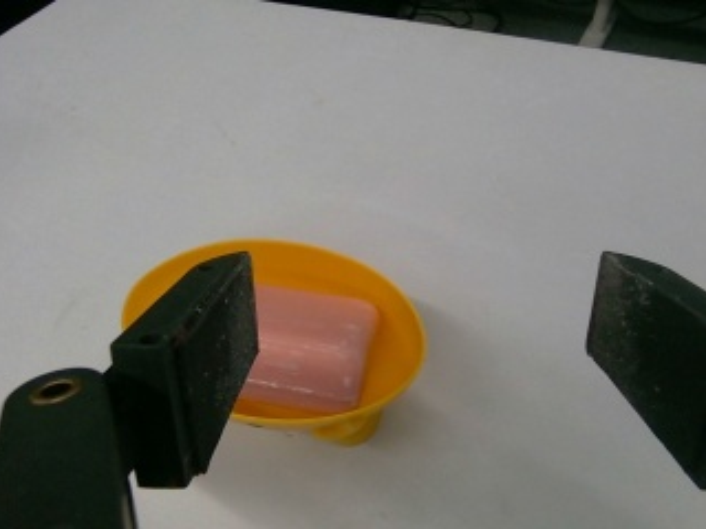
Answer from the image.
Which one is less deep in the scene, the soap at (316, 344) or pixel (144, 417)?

Pixel (144, 417)

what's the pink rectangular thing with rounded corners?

a bar of soap

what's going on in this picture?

two dark gripper fingers are above a white table, with one partly covering a small container that has something inside it.

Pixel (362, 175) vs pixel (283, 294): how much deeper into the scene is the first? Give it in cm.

11.0 cm

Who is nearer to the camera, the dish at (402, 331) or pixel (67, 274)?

The dish at (402, 331)

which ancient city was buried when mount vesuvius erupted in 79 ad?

pompeii

